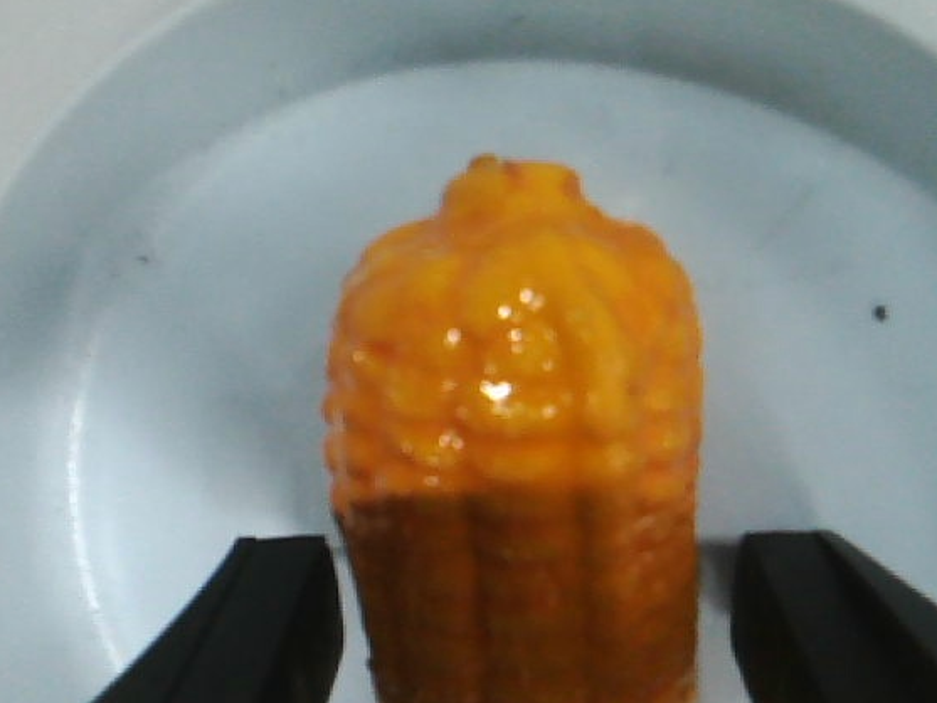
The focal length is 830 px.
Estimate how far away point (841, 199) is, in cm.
11.0
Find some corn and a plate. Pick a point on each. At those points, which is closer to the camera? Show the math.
Corn: pixel (513, 495), depth ≈ 9.1 cm
Plate: pixel (169, 360), depth ≈ 13.5 cm
Comparison: 9.1 < 13.5
Closer: corn
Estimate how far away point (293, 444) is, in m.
0.14
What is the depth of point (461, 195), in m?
0.10
